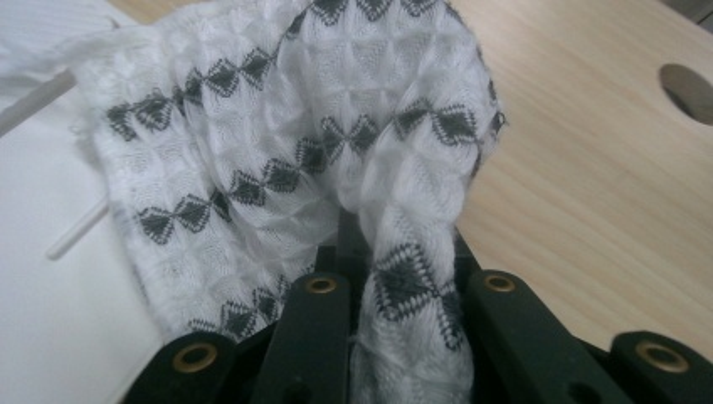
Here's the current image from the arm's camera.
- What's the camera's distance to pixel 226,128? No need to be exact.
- about 4 inches
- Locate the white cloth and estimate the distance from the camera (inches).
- 295,143, 4 inches
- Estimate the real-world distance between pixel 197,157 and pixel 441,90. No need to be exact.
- about 3 inches
